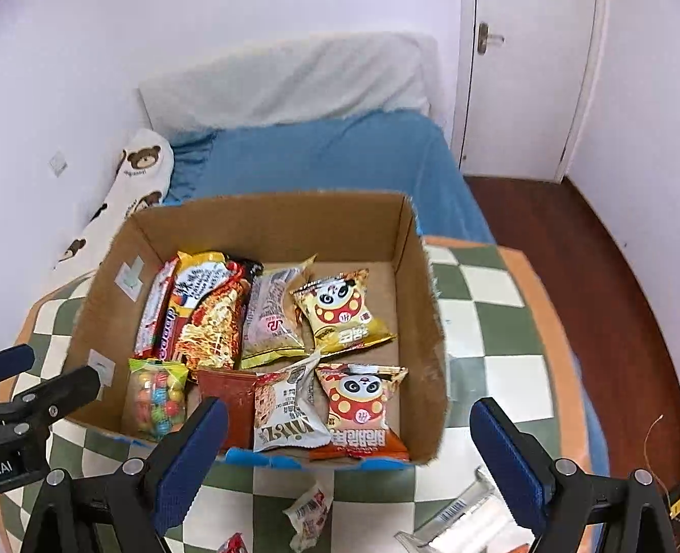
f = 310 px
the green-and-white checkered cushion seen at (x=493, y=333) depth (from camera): 35.2 cm
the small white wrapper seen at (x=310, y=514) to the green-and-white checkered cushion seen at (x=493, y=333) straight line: 29.2 cm
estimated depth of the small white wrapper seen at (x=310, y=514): 23.3 cm
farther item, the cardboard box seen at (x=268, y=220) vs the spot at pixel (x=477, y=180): the spot at pixel (x=477, y=180)
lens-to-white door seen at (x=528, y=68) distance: 138.5 cm
